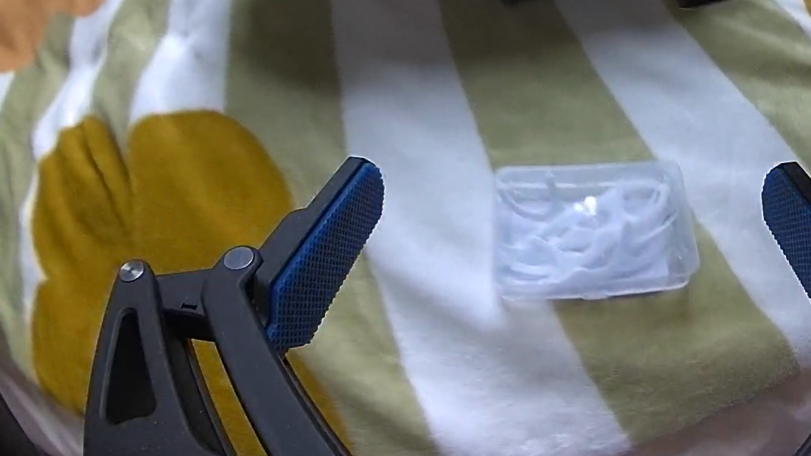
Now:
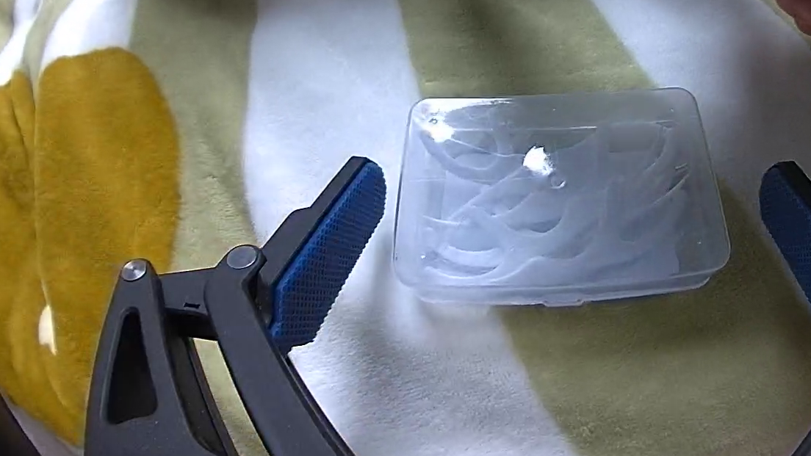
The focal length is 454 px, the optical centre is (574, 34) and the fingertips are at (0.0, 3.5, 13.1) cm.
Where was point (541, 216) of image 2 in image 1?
[580, 242]
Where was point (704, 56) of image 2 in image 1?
[690, 131]
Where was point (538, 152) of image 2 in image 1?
[577, 200]
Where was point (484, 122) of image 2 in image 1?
[540, 181]
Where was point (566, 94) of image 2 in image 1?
[595, 160]
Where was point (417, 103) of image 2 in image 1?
[491, 167]
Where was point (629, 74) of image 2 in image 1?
[636, 146]
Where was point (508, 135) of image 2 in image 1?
[557, 189]
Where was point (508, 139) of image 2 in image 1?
[557, 192]
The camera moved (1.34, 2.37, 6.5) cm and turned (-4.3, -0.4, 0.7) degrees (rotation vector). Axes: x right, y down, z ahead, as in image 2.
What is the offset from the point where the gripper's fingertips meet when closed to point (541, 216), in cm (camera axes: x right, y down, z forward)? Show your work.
Same point in image 1: (580, 242)
Lens distortion: small
Without the rotation = (580, 242) rotated by (4.3, 0.4, -0.7) degrees = (585, 202)
Shift in x = 585 - 541 = 44 px
Pixels from centre = 585 - 574 = 11 px
Depth = (focal length × move right - pixels from centre × move ahead) / shift = (454 × 1.34 - 11 × 6.5) / 44 = (608.36 - 71.5) / 44 = 536.86 / 44 = 12.2 cm
Right of the camera ≈ -1.0 cm
Down from the camera ≈ 5.2 cm
Offset = (right, down, depth) - fingertips = (-1.0, 5.2, 12.2) - (0.0, 3.5, 13.1) = (-1.0, 1.7, -0.9) cm
Would the fingertips close on that exact spot? maybe
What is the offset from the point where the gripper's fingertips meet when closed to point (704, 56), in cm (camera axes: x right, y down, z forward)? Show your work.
Same point in image 1: (690, 131)
Lens distortion: too large to triangulate
Depth by eye ≈ 16.0 cm
Right of the camera = (x - centre x) × depth / focal length = (704 - 574) × 16.0 / 454 = 4.6 cm
Down from the camera = (y - centre y) × depth / focal length = (56 - 34) × 16.0 / 454 = 0.8 cm
Offset = (right, down, depth) - fingertips = (4.6, 0.8, 16.0) - (0.0, 3.5, 13.1) = (4.6, -2.7, 2.9) cm
Would the fingertips close on that exact spot? no
